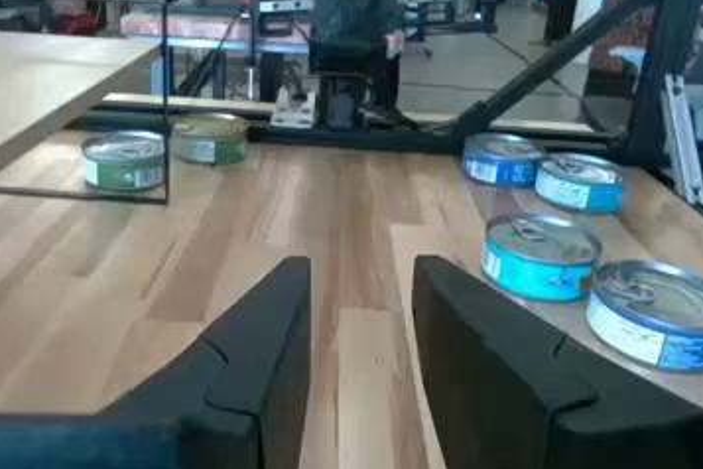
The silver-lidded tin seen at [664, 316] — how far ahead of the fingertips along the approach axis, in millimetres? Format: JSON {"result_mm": 244}
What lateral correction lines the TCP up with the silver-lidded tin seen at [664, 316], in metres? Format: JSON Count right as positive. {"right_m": 0.208}
